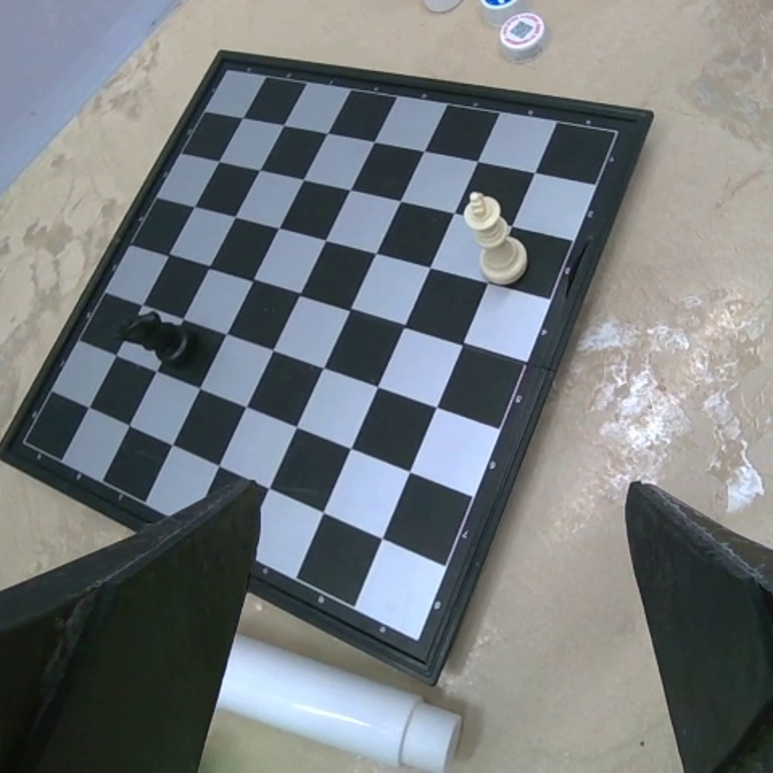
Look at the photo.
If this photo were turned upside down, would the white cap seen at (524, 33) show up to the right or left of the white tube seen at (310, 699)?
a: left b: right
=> a
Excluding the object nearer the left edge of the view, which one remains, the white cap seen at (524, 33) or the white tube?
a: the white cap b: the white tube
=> a
